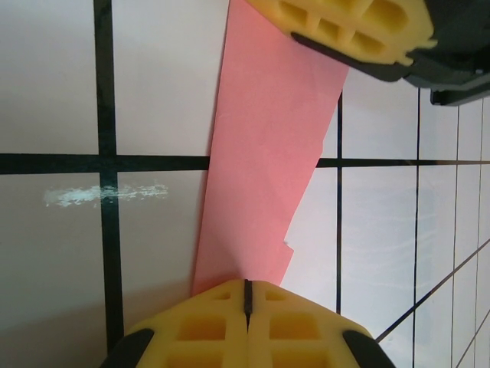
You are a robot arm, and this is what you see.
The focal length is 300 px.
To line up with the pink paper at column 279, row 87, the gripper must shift right.
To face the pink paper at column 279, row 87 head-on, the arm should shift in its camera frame up.
